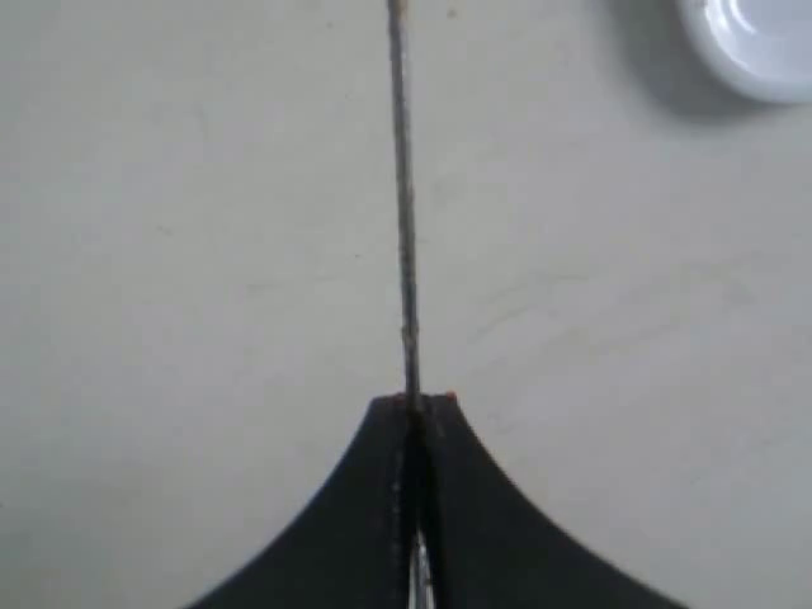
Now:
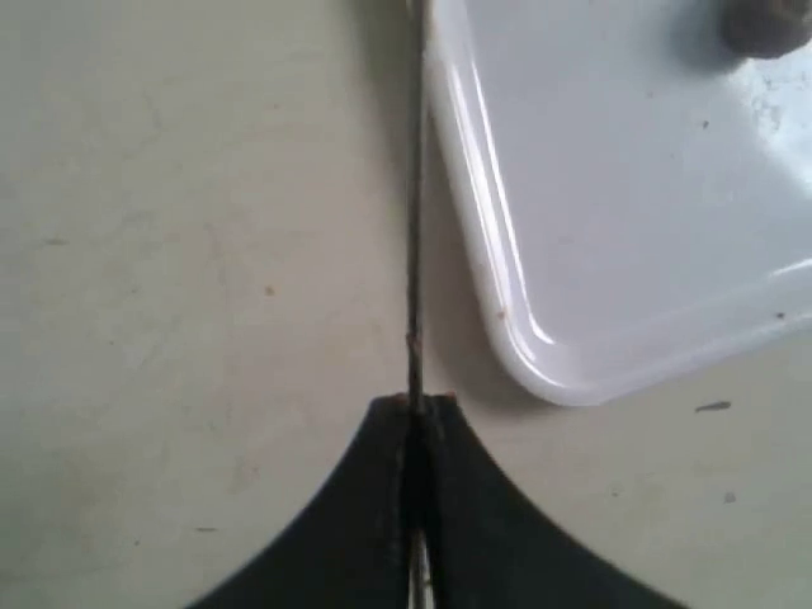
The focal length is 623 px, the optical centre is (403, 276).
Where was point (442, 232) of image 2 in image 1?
out of view
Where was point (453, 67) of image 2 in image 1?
out of view
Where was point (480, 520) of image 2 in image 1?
on the gripper
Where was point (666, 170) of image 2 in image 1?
out of view
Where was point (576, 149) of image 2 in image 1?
out of view
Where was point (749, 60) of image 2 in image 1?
out of view
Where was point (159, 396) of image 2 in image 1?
[354, 131]
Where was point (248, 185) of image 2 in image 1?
out of view
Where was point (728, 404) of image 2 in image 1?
out of view
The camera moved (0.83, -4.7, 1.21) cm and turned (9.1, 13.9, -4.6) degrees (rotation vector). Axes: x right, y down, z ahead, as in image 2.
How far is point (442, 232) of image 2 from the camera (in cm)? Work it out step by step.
Match in image 1: out of view, so can't triangulate
Estimated depth: about 18.2 cm
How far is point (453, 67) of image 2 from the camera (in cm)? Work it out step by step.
Match in image 1: out of view, so can't triangulate
Estimated depth: about 17.4 cm
